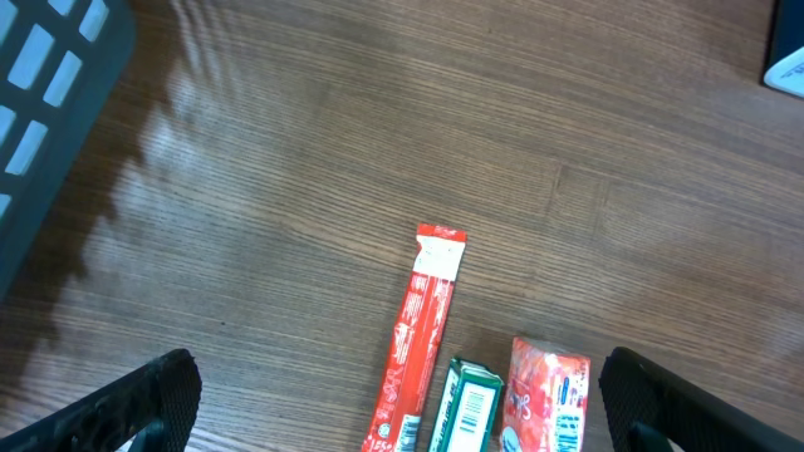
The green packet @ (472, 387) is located 14.5 cm from the end effector's fingertips.
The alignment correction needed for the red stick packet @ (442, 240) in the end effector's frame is 2.5 cm to the right and 4.7 cm down.
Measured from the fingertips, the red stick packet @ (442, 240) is 16.2 cm away.
